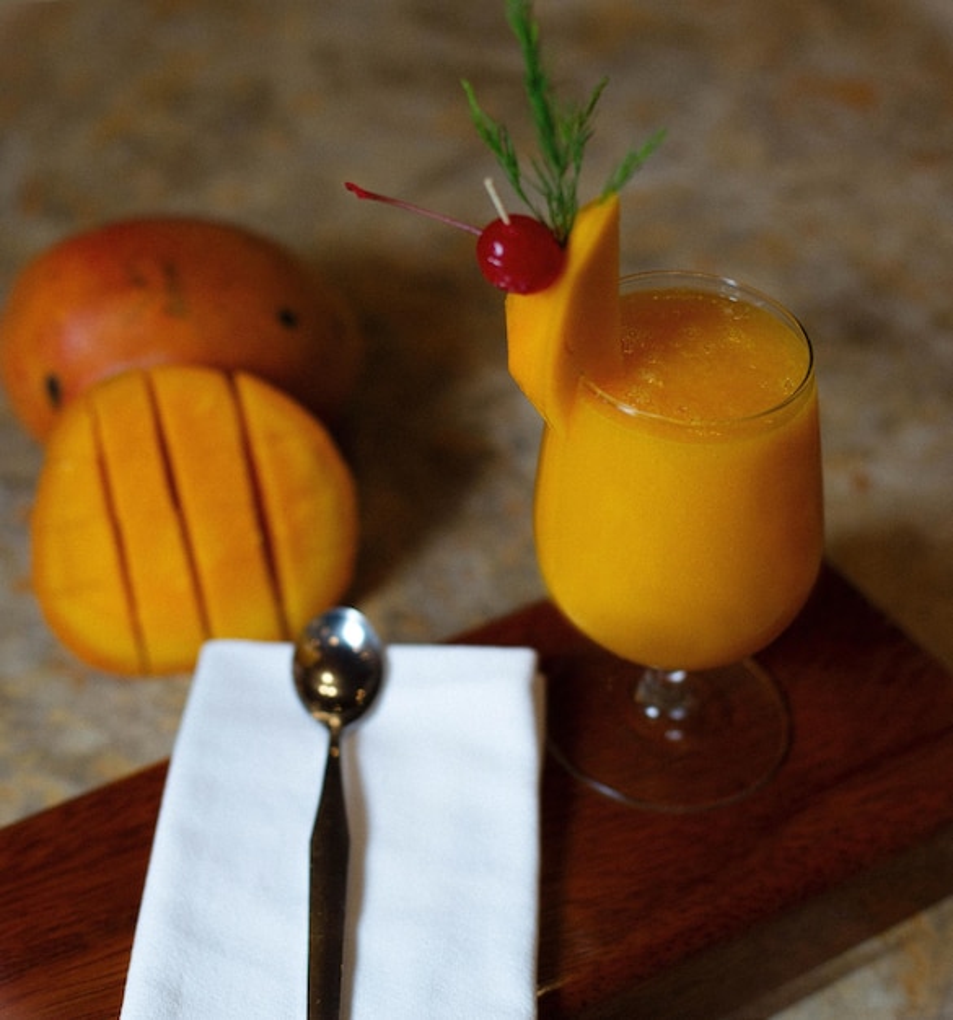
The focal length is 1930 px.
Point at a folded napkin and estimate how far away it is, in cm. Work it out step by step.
Pixel: (399, 836)
Endpoints: (136, 931), (540, 761)
Span in pixels = sqrt((540 - 136)^2 + (931 - 761)^2) = 438 px
Real span ≈ 12.1 cm
Distance from the camera = focal length * real span / span in pixels = 1930 * 12.1 / 438 = 53.3 cm
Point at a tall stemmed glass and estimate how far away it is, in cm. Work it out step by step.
Pixel: (683, 541)
Endpoints: (658, 805), (707, 277)
Span in pixels = sqrt((707 - 658)^2 + (805 - 277)^2) = 530 px
Real span ≈ 14.2 cm
Distance from the camera = focal length * real span / span in pixels = 1930 * 14.2 / 530 = 51.7 cm
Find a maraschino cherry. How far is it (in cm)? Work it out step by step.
Pixel: (500, 245)
Endpoints: (349, 181), (561, 271)
Span in pixels = sqrt((561 - 349)^2 + (271 - 181)^2) = 230 px
Real span ≈ 5.5 cm
Distance from the camera = focal length * real span / span in pixels = 1930 * 5.5 / 230 = 46.2 cm
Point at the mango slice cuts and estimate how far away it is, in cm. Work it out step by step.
Pixel: (188, 518)
Endpoints: (35, 571), (344, 466)
Span in pixels = sqrt((344 - 35)^2 + (571 - 466)^2) = 326 px
Real span ≈ 10.6 cm
Distance from the camera = focal length * real span / span in pixels = 1930 * 10.6 / 326 = 62.8 cm
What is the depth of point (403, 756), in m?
0.554
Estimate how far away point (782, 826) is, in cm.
55.0
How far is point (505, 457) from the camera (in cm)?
74.2
